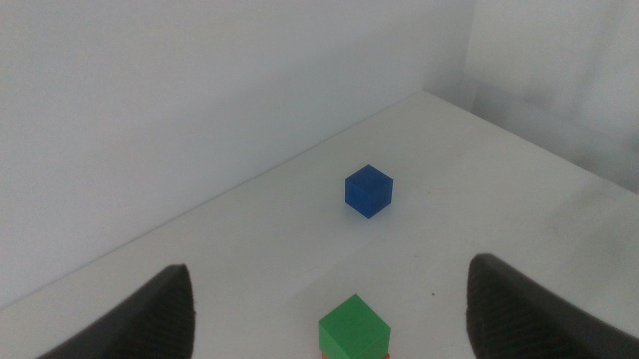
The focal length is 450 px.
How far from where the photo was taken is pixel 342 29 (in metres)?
0.706

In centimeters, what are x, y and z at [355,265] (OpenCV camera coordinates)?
(4.4, 11.7, 62.6)

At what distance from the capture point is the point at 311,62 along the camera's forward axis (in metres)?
0.698

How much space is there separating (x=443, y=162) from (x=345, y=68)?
230mm

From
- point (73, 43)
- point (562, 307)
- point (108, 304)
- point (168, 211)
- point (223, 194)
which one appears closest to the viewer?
point (562, 307)

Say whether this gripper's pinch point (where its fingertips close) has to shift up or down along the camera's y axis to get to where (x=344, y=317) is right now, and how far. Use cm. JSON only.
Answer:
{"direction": "down", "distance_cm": 10.5}

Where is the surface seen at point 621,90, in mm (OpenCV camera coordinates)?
(505, -156, 770)

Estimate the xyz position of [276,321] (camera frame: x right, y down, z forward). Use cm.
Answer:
(-6.1, 17.6, 57.0)

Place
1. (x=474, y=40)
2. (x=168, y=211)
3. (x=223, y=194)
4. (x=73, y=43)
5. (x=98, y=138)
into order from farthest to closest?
(x=474, y=40), (x=223, y=194), (x=168, y=211), (x=98, y=138), (x=73, y=43)

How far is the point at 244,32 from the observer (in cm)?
59.9

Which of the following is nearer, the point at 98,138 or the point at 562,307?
the point at 562,307

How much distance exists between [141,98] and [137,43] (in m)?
0.068

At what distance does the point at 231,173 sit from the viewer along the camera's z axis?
28.08 inches

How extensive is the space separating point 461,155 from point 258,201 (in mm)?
358

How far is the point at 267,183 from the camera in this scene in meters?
0.764

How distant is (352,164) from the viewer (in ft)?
2.576

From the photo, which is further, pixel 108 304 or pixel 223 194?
pixel 223 194

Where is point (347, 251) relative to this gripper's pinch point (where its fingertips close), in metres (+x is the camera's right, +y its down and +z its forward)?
(0.030, 0.072, 0.526)

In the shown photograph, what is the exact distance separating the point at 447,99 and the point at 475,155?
279 mm

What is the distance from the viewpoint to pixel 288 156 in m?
0.778

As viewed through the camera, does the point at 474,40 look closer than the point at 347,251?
No

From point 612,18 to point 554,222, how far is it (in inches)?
14.12

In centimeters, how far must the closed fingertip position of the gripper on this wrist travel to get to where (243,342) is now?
47.5

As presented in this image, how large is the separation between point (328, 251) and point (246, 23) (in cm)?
33.2

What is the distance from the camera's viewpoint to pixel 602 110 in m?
0.812

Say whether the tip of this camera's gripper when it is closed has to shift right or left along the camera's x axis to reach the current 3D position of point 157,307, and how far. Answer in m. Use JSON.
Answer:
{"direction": "left", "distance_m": 0.039}

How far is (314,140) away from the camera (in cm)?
79.7
